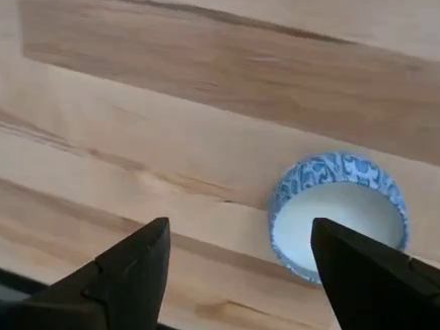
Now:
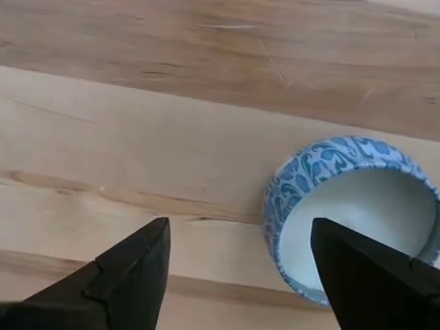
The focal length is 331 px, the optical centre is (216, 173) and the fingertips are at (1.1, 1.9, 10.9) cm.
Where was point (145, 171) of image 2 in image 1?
[186, 160]
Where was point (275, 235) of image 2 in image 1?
[271, 222]
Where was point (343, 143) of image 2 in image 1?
[332, 159]
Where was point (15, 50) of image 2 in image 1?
[104, 65]
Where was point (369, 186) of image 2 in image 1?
[343, 196]
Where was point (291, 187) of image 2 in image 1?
[287, 189]
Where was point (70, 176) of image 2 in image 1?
[133, 157]
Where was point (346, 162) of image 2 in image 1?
[328, 175]
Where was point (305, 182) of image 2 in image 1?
[296, 186]
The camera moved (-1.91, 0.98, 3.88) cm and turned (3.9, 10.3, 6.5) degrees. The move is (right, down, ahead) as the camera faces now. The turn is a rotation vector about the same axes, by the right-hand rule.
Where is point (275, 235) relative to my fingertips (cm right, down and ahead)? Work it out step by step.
Same point in image 1: (271, 222)
Lens distortion: small
Without the rotation = (271, 222) rotated by (-3.9, -10.3, -6.5) degrees = (218, 241)
Parallax in x = 218 − 275 = -57 px
Pixels from centre = 218 − 216 = 2 px
Depth = (focal length × move right − pixels from centre × move ahead) ÷ parallax = (331 × (-1.91) − 2 × 3.88) ÷ (-57) = (-632.21 − 7.76) ÷ (-57) = -639.97 ÷ (-57) = 11.2 cm
Right of the camera = (x − centre x) × depth ÷ focal length = (275 − 216) × 11.2 ÷ 331 = 2.0 cm
Down from the camera = (y − centre y) × depth ÷ focal length = (235 − 173) × 11.2 ÷ 331 = 2.1 cm
From the fingertips = (right, down, depth) − fingertips = (2.0, 2.1, 11.2) − (1.1, 1.9, 10.9) = (0.9, 0.2, 0.3) cm
Would the fingertips close on that exact spot? yes
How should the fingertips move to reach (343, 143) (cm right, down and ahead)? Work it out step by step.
Same point in image 1: (332, 159)
Lens distortion: small
Without the rotation = (332, 159) rotated by (-3.9, -10.3, -6.5) degrees = (268, 173)
Parallax in x = 268 − 343 = -75 px
Pixels from centre = 268 − 216 = 52 px
Depth = (focal length × move right − pixels from centre × move ahead) ÷ parallax = (331 × (-1.91) − 52 × 3.88) ÷ (-75) = (-632.21 − 201.76) ÷ (-75) = -833.97 ÷ (-75) = 11.1 cm
Right of the camera = (x − centre x) × depth ÷ focal length = (343 − 216) × 11.1 ÷ 331 = 4.3 cm
Down from the camera = (y − centre y) × depth ÷ focal length = (143 − 173) × 11.1 ÷ 331 = -1.0 cm
From the fingertips = (right, down, depth) − fingertips = (4.3, -1.0, 11.1) − (1.1, 1.9, 10.9) = (3.2, -2.9, 0.2) cm
Would the fingertips close on that exact spot? no
